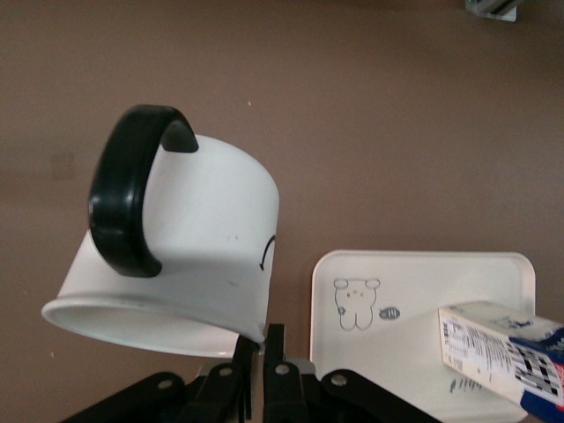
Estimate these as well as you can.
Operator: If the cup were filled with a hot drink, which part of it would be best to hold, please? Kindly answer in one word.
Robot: Handle
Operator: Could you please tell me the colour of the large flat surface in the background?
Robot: The surface is brown.
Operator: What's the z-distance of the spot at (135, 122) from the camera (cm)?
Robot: 9.8
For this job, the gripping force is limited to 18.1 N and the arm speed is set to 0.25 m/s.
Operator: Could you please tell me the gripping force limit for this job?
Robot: The gripping force limit is 18.1 N.
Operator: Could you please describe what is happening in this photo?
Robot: A white cup is tilted at the tips of a dark gripper, above a plain surface. To the right is a white tray with a simple animal drawing on it, and a printed box with a barcode rests partly over the tray.
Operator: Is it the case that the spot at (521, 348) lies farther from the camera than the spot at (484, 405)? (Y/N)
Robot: N
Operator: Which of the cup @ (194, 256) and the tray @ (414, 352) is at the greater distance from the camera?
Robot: tray
